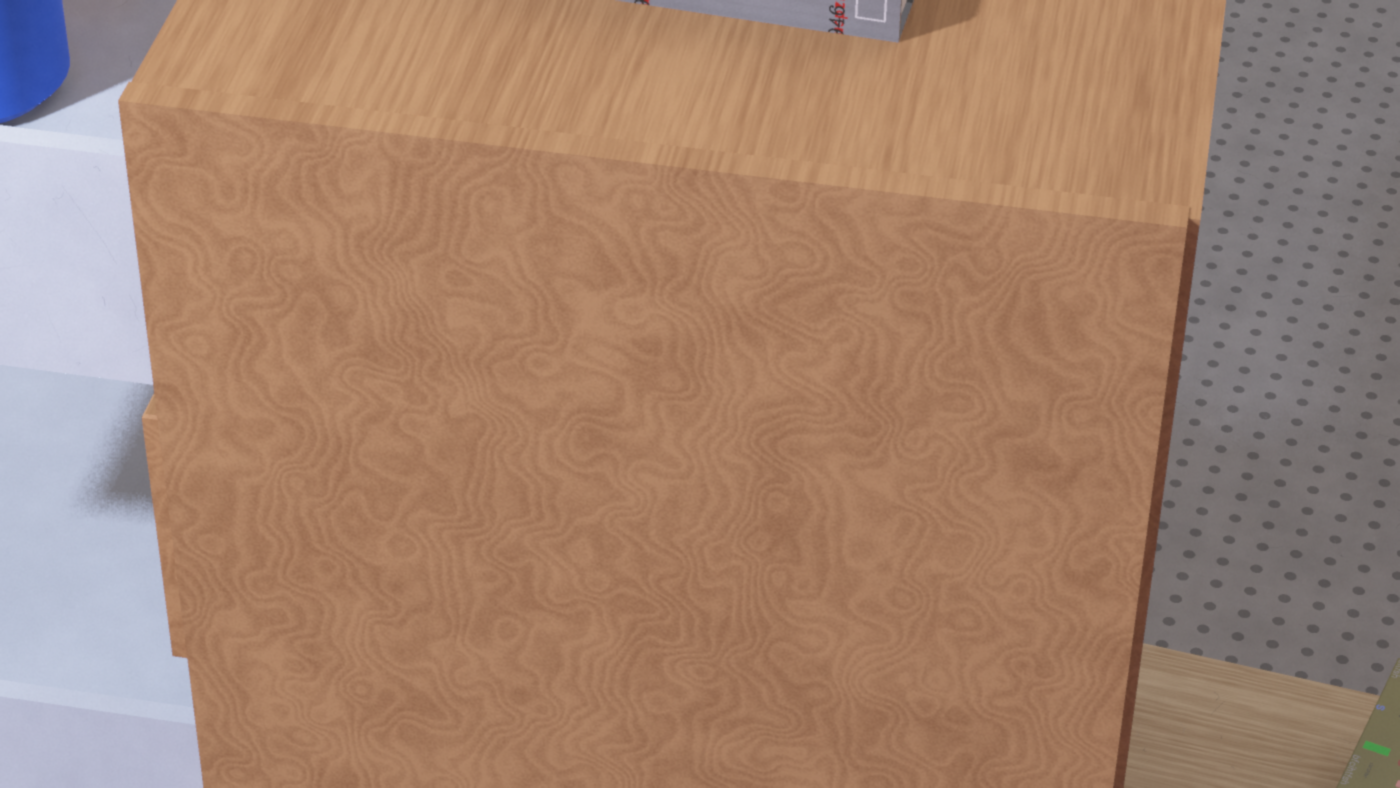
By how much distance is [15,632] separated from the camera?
51.97 inches

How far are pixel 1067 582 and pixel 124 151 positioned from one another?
1.037 feet

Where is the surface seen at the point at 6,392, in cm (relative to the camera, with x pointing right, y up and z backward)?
(-30.3, 0.1, -143.5)

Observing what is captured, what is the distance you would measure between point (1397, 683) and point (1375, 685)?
124.7 cm

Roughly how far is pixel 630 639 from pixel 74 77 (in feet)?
1.00

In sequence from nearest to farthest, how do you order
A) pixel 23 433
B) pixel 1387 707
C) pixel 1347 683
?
pixel 23 433 < pixel 1387 707 < pixel 1347 683

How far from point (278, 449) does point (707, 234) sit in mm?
173

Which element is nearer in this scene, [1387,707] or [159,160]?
[159,160]

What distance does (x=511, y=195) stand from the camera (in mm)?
962

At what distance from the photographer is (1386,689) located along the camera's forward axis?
1.59 metres

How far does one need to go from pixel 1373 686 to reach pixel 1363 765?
4.232 feet

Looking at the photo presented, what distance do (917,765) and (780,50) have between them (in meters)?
0.25

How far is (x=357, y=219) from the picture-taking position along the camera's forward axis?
3.211 feet

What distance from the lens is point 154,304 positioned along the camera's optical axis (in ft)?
3.33

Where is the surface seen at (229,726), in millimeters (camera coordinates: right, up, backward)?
(-162, -114, -1132)

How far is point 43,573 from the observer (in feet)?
4.42

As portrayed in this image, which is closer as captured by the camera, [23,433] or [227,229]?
[227,229]

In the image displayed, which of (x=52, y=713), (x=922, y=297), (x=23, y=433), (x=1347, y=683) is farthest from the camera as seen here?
(x=1347, y=683)

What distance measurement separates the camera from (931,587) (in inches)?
40.55

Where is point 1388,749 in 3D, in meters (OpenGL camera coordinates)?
(0.326, -0.168, -1.558)

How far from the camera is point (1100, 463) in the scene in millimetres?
985

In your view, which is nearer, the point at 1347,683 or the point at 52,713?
the point at 52,713

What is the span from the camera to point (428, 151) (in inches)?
37.71
